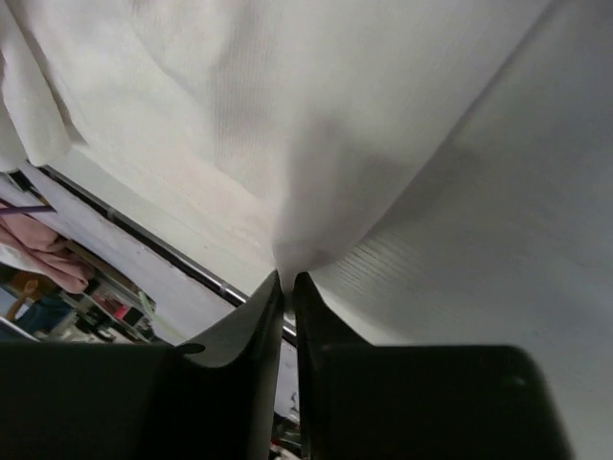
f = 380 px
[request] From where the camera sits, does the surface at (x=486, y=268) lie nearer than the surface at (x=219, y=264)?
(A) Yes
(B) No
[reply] (A)
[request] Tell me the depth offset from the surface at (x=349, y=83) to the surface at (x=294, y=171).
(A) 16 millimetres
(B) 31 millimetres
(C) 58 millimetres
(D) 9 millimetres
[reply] (B)
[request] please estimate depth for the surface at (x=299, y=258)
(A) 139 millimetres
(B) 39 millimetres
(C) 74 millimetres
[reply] (A)
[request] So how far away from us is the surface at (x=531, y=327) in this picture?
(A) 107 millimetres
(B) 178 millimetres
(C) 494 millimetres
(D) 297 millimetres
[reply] (A)
